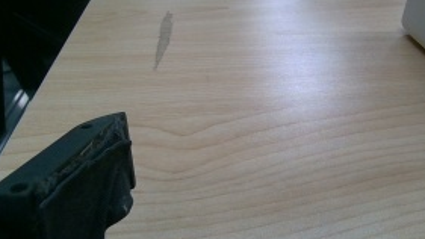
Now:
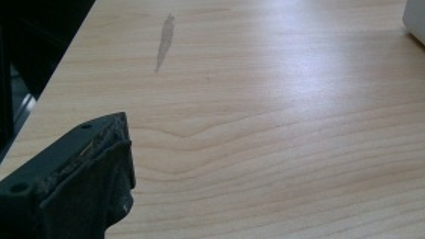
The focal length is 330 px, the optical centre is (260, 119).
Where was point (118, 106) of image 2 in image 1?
[116, 104]
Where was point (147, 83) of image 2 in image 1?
[145, 81]
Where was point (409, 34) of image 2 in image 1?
[407, 35]
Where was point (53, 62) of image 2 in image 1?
[46, 58]
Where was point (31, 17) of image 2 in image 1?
[24, 12]
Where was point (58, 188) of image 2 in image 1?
on the gripper
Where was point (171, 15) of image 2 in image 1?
[169, 13]
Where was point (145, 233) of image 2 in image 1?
[145, 233]
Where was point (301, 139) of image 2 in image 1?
[301, 140]
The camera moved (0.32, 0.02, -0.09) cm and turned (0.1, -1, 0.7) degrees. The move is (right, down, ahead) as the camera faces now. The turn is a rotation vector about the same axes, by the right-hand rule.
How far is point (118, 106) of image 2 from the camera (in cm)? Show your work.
In image 1: (116, 104)
Lens distortion: small
Without the rotation = (116, 104) rotated by (-0.1, 1, -0.7) degrees = (123, 106)
Shift in x = 123 - 118 = 5 px, too small to triangulate
Depth by eye ≈ 19.7 cm
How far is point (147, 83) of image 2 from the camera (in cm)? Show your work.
In image 1: (145, 81)
Lens distortion: small
Without the rotation = (145, 81) rotated by (-0.1, 1, -0.7) degrees = (151, 83)
Shift in x = 151 - 147 = 4 px, too small to triangulate
Depth by eye ≈ 21.4 cm
